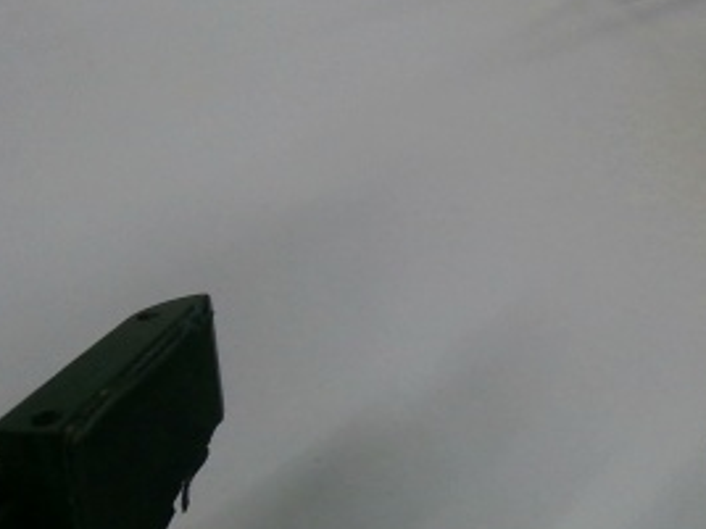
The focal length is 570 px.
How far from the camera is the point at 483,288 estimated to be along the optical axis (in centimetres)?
17.3

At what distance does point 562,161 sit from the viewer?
21.3cm

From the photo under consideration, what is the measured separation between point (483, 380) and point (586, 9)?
23.8 cm

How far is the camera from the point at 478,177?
0.205m

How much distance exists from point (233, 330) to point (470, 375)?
0.066m

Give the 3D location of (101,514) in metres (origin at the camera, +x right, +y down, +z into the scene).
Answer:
(-0.027, 0.027, 0.064)

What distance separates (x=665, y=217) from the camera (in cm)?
19.6

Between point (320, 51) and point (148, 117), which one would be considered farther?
point (320, 51)

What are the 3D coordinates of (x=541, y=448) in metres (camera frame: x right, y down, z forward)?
(0.048, 0.047, 0.139)

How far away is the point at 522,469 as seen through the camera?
13.6 cm

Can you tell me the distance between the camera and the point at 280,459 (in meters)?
0.137

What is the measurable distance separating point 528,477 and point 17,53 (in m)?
0.239

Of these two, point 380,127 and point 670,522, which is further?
point 380,127

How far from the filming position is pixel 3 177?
0.193 metres

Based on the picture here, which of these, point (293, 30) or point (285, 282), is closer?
point (285, 282)

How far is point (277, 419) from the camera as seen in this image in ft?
0.470

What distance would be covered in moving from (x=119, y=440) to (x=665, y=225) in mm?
190

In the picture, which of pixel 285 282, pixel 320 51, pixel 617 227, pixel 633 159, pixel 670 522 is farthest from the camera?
pixel 320 51

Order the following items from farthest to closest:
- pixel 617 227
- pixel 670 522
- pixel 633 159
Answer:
pixel 633 159 > pixel 617 227 > pixel 670 522

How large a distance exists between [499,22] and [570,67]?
45mm

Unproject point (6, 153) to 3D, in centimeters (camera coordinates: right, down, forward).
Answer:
(-11.2, -3.6, 20.0)

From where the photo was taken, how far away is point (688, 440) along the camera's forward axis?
0.142 m
